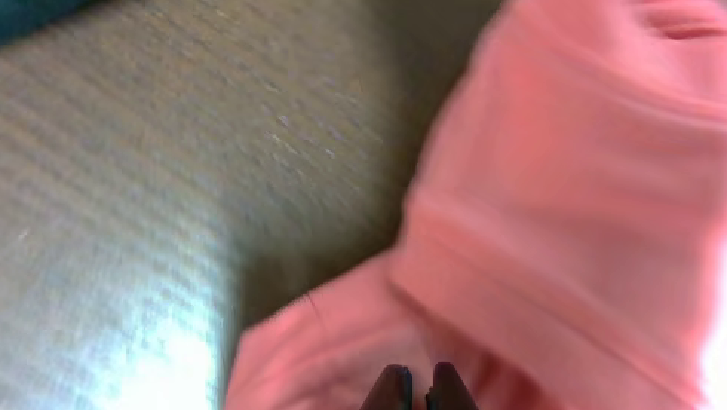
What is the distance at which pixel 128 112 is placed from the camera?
0.105 metres

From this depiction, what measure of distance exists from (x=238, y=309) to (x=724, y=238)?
0.367 feet

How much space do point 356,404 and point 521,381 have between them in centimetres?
3.6

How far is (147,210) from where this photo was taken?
10.5 cm

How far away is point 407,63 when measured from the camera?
0.110m

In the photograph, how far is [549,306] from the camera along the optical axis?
99mm

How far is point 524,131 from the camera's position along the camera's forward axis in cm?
10.4

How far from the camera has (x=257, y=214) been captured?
0.107 metres

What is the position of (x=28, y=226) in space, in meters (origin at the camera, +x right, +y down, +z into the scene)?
(-0.067, 0.004, 0.104)

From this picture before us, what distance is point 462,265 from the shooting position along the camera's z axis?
0.100 metres

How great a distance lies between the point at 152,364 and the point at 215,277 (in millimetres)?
22

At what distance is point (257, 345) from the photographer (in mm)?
105

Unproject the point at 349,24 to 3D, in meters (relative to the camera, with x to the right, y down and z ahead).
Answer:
(-0.003, -0.040, 0.109)

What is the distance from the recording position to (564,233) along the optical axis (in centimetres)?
10.2

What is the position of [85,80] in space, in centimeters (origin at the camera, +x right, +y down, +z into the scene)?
(-5.7, -2.5, 10.5)

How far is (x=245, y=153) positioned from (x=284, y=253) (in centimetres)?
2.3

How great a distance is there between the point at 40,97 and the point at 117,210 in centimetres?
2.7

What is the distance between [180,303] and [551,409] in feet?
0.270
